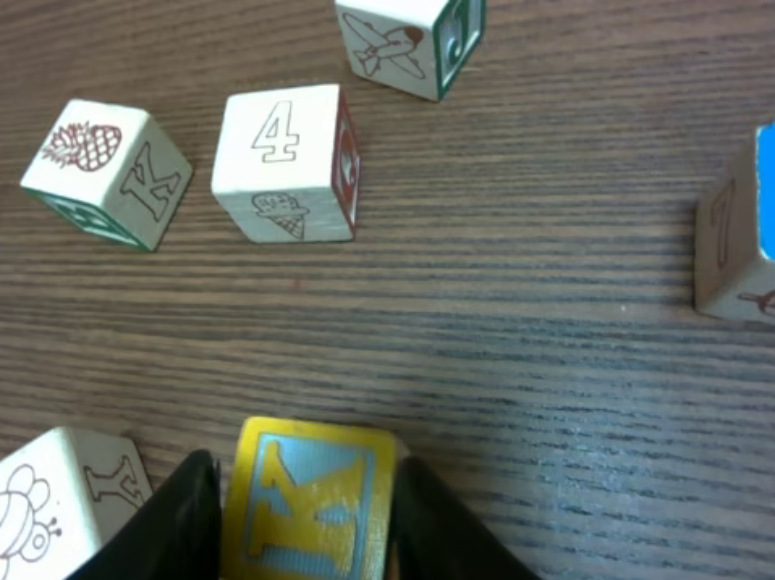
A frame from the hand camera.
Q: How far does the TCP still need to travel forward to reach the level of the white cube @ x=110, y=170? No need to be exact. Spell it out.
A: Seven centimetres
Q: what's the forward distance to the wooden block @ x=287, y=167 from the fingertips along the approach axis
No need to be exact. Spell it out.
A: Five centimetres
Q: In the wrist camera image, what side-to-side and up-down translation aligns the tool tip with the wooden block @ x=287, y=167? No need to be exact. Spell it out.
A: Left: one centimetre; up: five centimetres
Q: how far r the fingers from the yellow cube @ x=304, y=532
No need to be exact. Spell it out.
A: One centimetre
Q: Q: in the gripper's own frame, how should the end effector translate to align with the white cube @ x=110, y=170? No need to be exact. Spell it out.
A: Left: six centimetres; up: four centimetres
